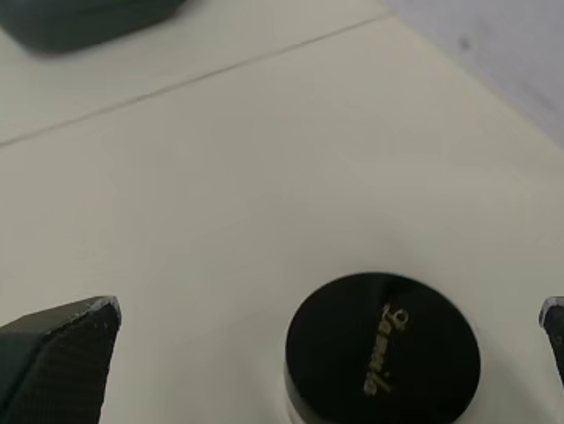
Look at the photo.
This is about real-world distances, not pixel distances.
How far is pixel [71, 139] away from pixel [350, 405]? 16.1 cm.
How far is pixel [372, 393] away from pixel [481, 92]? 17.0 cm.
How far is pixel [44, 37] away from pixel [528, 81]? 20.9 cm.
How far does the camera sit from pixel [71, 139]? 24.9 cm.
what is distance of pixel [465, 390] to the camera 15.1 cm.
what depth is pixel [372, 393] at 15.0 cm.
